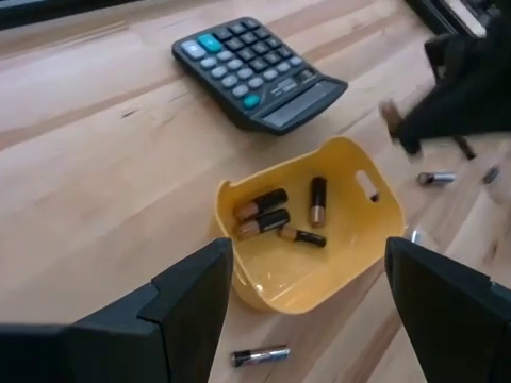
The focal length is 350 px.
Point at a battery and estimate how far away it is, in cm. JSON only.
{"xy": [272, 354], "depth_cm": 25.5}
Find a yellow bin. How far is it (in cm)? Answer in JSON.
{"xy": [291, 275], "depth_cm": 29.3}
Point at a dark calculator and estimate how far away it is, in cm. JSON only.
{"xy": [272, 92], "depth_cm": 33.1}
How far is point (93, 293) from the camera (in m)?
0.23
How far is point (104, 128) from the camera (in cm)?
27.8
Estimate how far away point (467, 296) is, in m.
0.07
